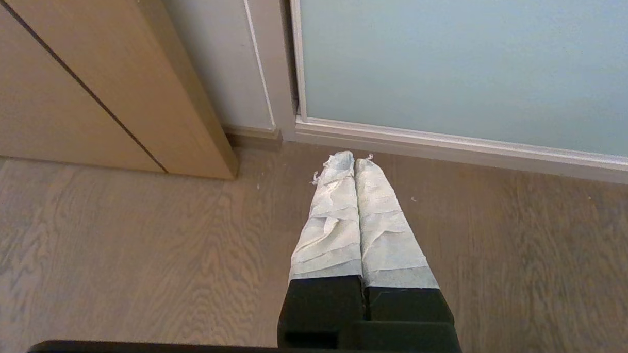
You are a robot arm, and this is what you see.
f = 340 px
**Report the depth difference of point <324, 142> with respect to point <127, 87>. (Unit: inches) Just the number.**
12.3

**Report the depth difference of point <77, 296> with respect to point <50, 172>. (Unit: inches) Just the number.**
-4.4

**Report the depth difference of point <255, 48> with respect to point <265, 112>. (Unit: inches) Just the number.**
-5.7

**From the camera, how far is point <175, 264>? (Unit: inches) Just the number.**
24.9

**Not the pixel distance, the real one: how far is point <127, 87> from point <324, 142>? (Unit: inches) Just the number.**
16.5

